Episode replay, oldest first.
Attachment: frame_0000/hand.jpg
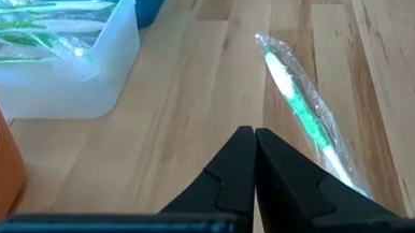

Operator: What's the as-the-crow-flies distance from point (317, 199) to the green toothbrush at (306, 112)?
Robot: 207mm.
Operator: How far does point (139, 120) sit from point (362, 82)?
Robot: 190mm.
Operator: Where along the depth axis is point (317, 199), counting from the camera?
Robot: 64mm.
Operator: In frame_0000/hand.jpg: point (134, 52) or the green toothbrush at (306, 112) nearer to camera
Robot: The green toothbrush at (306, 112).
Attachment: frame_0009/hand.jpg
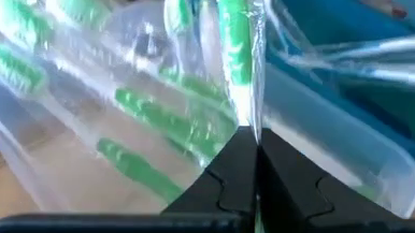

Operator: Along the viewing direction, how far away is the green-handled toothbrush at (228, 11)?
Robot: 111mm.
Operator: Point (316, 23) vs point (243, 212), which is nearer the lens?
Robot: Point (243, 212).
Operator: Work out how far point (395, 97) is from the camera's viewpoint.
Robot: 267mm.
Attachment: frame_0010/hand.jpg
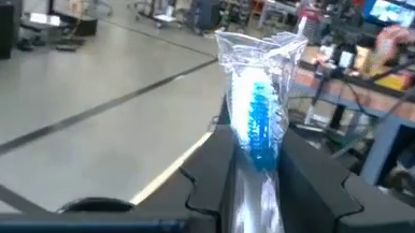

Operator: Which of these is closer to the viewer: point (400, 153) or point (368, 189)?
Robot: Point (368, 189).
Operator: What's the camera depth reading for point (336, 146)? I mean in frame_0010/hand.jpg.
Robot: 2205mm.
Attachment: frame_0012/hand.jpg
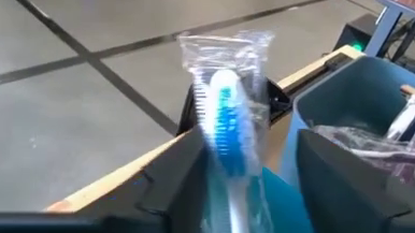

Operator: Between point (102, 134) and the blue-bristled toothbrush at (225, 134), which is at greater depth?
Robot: Point (102, 134).
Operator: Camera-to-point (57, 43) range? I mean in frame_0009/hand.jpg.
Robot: 156mm.
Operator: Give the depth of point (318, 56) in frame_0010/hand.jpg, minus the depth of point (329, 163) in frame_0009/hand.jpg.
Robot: 1409mm.
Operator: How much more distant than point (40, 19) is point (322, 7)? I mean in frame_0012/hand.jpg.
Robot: 1549mm.
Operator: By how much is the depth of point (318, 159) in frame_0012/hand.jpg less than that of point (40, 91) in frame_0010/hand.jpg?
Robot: 2544mm.
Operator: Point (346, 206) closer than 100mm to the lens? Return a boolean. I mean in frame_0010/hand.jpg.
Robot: True
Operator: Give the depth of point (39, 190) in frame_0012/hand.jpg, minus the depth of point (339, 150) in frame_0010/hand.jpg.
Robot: -935mm.
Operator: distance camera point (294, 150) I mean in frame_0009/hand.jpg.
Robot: 87mm.
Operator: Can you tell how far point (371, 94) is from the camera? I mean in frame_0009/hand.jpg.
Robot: 280mm.
